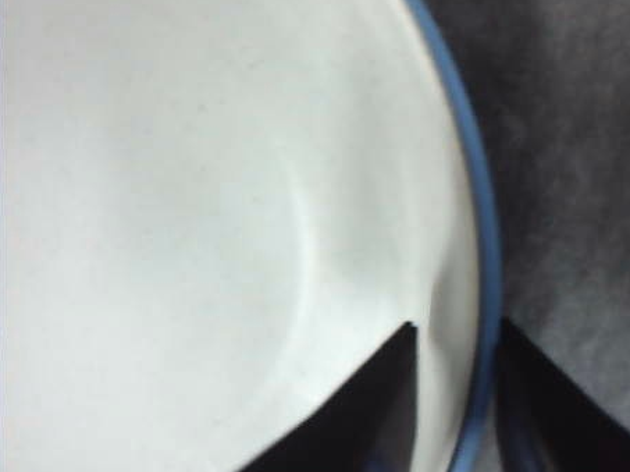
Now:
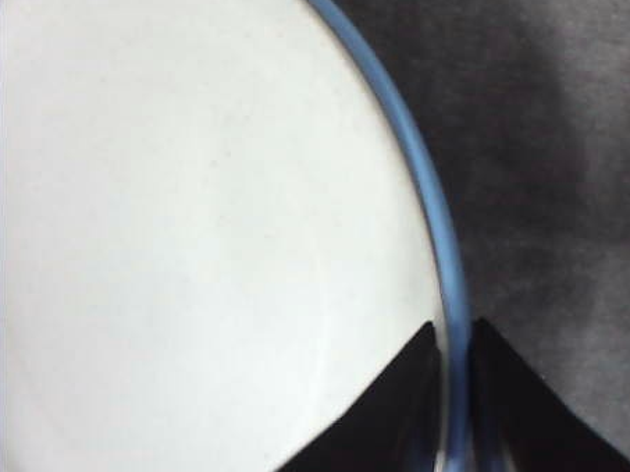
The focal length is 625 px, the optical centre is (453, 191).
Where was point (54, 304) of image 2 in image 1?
out of view
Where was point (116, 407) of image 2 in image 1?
out of view
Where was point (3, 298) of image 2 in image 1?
out of view
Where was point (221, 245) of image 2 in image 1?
out of view
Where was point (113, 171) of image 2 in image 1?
out of view
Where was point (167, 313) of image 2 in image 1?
out of view
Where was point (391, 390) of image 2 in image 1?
on the gripper
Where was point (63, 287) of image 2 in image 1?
out of view
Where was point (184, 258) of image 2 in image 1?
out of view
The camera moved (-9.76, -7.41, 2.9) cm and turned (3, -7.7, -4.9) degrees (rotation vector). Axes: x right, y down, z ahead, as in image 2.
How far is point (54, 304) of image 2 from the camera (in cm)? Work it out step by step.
In image 1: out of view, so can't triangulate
Estimated depth: about 17.3 cm
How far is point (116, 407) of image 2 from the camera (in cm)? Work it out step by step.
In image 1: out of view, so can't triangulate
Estimated depth: about 17.0 cm
